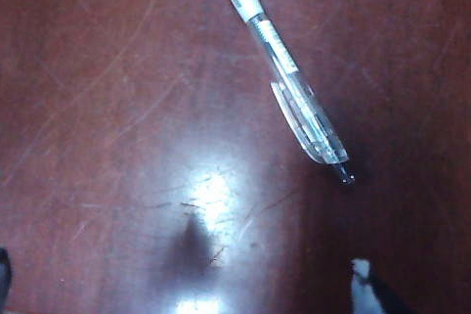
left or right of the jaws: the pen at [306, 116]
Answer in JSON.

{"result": "right"}

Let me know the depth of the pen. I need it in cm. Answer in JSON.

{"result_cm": 20.1}

